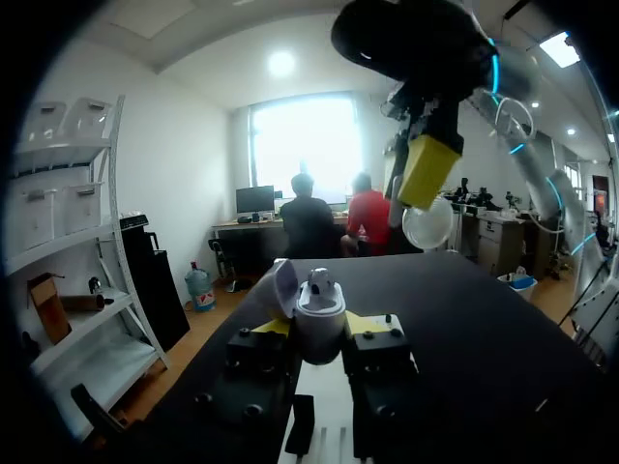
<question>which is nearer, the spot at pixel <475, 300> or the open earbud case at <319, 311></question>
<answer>the open earbud case at <319, 311></answer>
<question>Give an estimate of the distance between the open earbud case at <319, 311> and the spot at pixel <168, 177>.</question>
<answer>2.23 m</answer>
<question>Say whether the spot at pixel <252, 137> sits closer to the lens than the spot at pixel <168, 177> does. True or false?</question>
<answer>false</answer>
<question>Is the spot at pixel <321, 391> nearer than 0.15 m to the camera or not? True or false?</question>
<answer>false</answer>
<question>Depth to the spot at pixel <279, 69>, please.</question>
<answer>1.74 m</answer>
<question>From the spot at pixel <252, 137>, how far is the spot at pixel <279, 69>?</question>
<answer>1.21 m</answer>
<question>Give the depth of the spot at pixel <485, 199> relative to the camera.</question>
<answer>1.52 m</answer>
